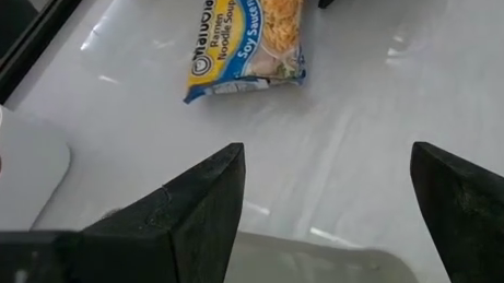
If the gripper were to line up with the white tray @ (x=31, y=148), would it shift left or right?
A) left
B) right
A
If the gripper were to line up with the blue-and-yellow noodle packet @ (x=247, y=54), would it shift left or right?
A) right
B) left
B
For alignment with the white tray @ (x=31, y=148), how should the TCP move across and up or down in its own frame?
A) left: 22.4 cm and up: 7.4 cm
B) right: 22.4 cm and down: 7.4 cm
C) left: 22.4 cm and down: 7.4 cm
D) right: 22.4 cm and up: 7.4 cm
C
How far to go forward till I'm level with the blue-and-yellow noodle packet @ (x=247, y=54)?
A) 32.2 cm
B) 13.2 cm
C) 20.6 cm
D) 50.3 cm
C
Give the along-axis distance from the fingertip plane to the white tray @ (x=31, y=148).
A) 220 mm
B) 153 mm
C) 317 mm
B
